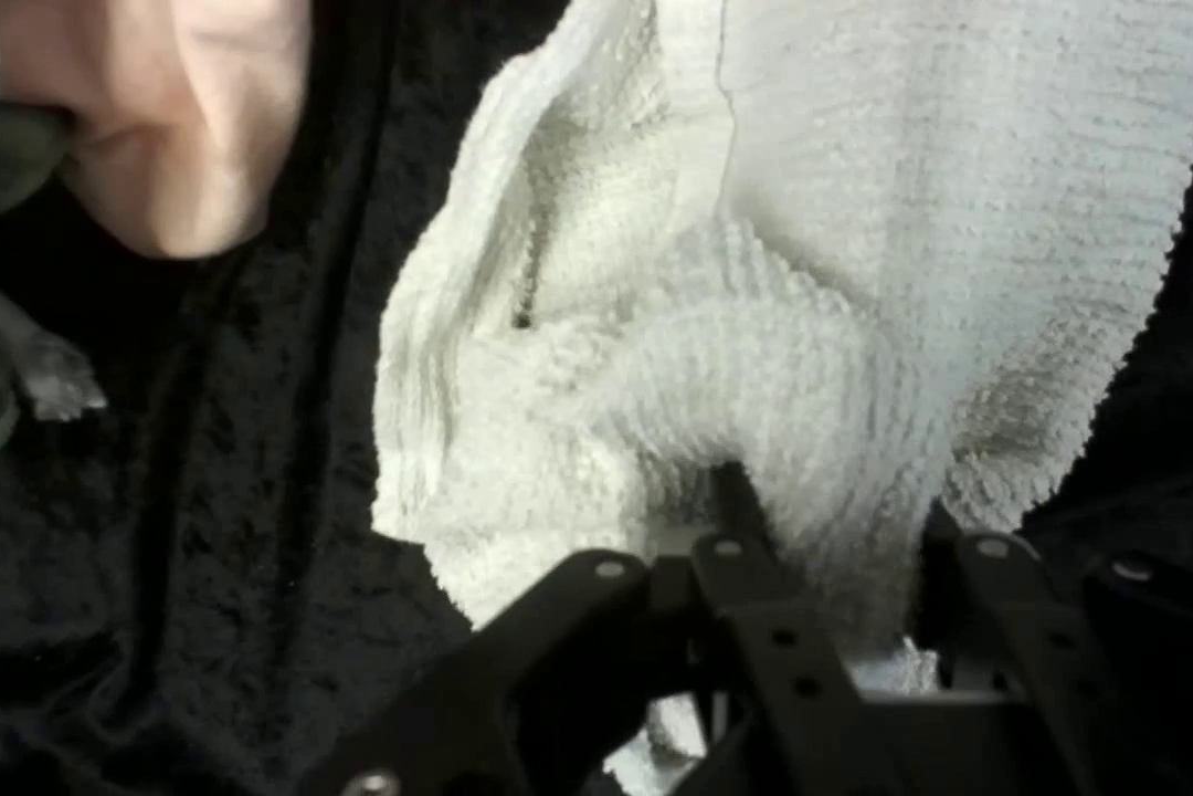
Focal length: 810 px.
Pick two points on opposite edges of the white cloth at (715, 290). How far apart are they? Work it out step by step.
True size ≈ 13.0 cm
Opposite edges: (420, 243), (1122, 357)
Size in the image = √((1122 - 420)² + (357 - 243)²) = 711 px
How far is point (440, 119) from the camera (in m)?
0.197
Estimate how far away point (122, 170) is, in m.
0.195
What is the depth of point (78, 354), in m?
0.234
